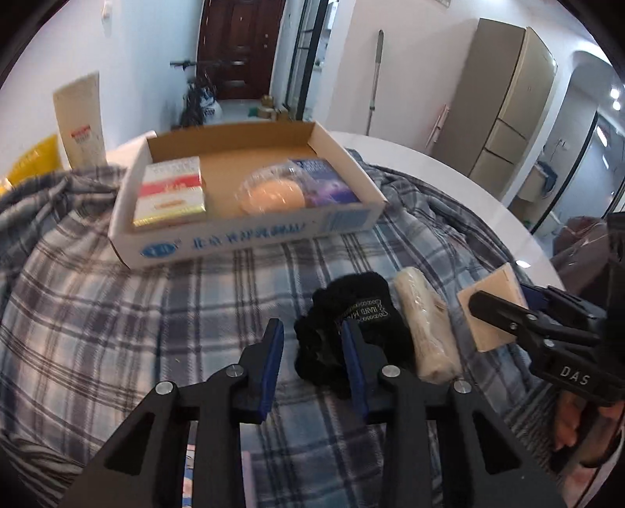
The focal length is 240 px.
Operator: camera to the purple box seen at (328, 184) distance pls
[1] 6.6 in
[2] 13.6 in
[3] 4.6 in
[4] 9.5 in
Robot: 4
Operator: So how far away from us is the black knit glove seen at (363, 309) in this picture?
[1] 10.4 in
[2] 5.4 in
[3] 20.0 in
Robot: 2
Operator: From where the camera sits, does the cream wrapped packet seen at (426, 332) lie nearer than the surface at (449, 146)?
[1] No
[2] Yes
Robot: 2
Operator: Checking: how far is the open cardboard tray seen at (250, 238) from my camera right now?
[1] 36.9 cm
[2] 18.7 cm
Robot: 2
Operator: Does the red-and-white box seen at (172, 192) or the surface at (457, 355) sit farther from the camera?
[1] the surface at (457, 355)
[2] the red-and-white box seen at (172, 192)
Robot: 2
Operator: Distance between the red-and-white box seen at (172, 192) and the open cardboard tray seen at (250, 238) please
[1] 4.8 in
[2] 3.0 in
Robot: 2
